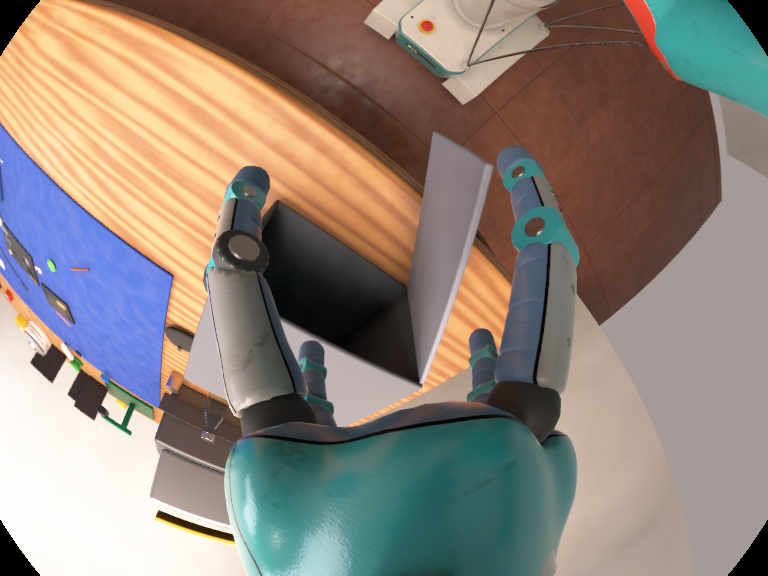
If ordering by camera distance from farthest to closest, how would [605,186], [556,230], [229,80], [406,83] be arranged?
1. [605,186]
2. [406,83]
3. [229,80]
4. [556,230]

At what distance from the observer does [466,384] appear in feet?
4.896

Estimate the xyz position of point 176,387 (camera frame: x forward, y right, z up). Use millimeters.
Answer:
(583, -600, -288)

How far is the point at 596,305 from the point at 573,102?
54.18 inches

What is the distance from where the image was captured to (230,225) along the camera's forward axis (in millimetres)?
64

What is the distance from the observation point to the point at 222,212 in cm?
6.9

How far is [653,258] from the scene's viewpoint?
124.1cm

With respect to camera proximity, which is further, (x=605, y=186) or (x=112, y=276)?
(x=605, y=186)

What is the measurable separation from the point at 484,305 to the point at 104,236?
2.465ft

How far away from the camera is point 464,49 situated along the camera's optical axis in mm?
518

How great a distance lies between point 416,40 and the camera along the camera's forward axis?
508 millimetres

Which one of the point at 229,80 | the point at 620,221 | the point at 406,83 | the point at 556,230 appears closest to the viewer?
the point at 556,230

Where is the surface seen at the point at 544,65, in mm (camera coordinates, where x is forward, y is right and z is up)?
(666, 628, 870)

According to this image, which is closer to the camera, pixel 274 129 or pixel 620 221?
pixel 274 129

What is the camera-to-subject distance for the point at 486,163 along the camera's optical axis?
0.143 meters

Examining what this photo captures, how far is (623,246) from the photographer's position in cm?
119.1

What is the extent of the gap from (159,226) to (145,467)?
2.033 m

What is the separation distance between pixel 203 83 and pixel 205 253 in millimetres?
263

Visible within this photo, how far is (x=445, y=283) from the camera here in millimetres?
220

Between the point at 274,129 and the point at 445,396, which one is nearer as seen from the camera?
the point at 274,129

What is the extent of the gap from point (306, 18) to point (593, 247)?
1.743 m

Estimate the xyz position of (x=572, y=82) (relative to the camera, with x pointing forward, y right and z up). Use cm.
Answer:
(68.8, 77.8, 84.8)

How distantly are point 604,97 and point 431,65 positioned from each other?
0.864 metres
